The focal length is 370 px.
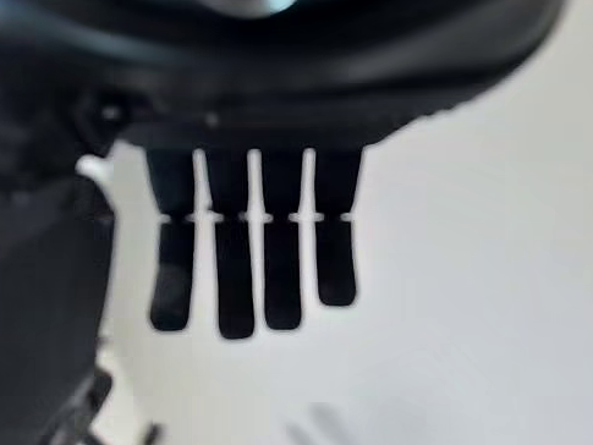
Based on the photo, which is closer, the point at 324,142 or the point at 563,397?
the point at 324,142

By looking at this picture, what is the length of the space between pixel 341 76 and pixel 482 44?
2.4 cm

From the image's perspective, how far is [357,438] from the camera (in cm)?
51.5

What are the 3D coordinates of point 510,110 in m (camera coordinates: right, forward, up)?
(0.221, 0.404, 0.116)

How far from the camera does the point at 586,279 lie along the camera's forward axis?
1.259 feet

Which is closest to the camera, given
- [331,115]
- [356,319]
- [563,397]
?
[331,115]

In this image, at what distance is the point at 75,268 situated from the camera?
0.067 m

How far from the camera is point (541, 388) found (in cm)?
39.8

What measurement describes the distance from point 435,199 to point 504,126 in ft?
0.335

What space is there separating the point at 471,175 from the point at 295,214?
0.369 m

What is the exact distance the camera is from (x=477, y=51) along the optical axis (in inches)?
2.61

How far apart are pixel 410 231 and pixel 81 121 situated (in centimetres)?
45.4

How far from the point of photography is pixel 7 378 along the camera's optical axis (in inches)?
2.55

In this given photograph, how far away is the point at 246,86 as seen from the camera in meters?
0.060

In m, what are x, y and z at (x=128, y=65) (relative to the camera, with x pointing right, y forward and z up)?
(-0.025, 0.055, 0.024)

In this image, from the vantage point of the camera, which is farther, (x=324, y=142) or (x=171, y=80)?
(x=324, y=142)

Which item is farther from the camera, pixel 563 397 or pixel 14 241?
pixel 563 397

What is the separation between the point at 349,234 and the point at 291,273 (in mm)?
23

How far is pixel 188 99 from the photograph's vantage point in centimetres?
6.1

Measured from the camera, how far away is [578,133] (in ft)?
1.220

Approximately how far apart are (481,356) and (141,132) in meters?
0.463

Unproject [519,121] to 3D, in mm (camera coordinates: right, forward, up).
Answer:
(228, 401, 103)

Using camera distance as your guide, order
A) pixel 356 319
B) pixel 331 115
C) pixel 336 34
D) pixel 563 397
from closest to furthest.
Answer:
pixel 336 34 < pixel 331 115 < pixel 563 397 < pixel 356 319
